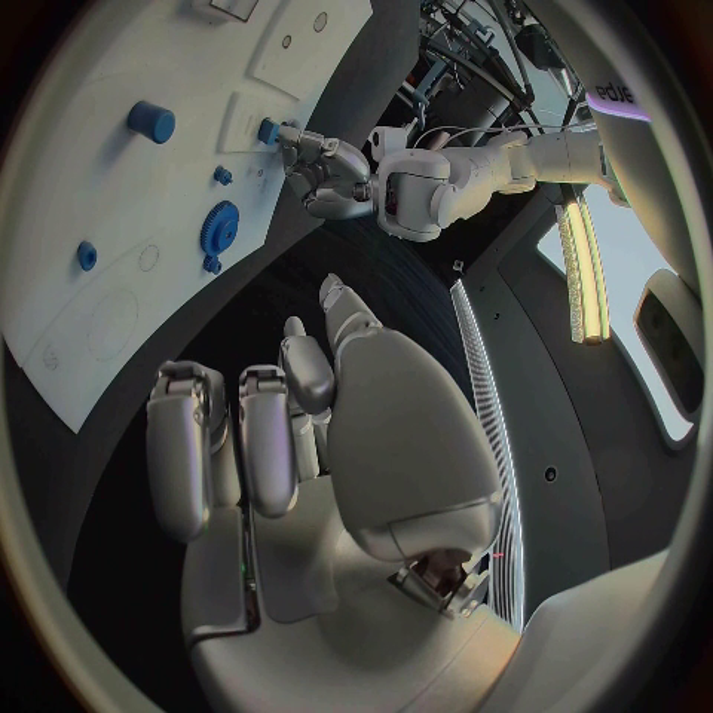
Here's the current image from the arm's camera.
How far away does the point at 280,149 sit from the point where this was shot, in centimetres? Depth: 20.9 centimetres.
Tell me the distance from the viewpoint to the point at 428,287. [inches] 90.3 inches.
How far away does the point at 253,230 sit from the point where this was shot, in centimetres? Depth: 29.4 centimetres.
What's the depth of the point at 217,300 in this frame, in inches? The camera is 12.6 inches from the point at 217,300.
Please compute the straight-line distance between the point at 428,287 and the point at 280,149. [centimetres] About 237.4 centimetres.
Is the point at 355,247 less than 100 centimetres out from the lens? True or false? false
